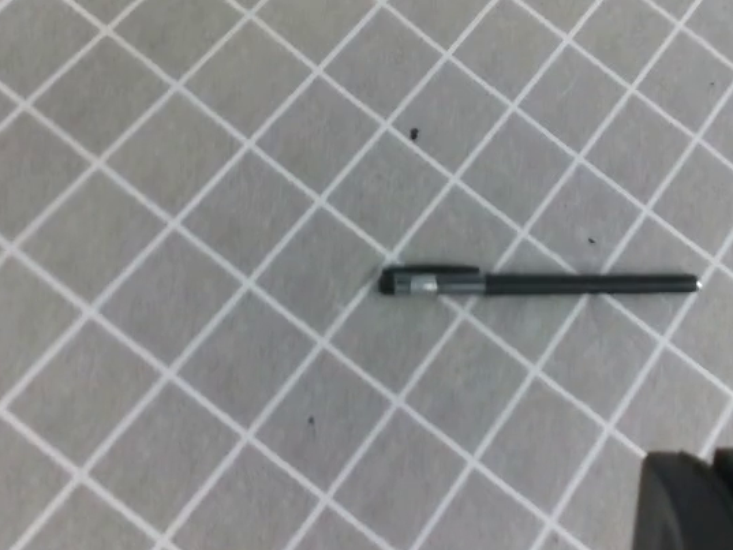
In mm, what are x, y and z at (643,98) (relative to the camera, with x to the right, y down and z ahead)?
(133, -84, 399)

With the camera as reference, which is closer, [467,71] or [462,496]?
[462,496]

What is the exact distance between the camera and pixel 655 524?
102 mm

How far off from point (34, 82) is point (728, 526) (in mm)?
328

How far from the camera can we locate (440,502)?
31.7cm

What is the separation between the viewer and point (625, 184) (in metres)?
0.38

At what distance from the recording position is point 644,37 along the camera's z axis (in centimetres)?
41.1

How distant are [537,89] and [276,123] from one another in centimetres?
12.4

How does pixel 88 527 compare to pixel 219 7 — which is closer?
pixel 88 527

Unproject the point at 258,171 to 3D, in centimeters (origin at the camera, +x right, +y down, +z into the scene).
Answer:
(-4.6, -4.4, 35.2)

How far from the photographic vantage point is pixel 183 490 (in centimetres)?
30.2

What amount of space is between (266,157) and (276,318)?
0.236 feet

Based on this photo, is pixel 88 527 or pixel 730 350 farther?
pixel 730 350

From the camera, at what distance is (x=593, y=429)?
13.34 inches

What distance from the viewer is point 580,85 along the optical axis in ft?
1.29

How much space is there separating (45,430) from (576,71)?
11.10 inches

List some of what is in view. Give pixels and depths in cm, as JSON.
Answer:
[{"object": "whole pen", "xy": [539, 285], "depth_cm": 35.4}, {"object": "cap", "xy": [427, 283], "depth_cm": 34.6}]

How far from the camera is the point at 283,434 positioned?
31.6 cm
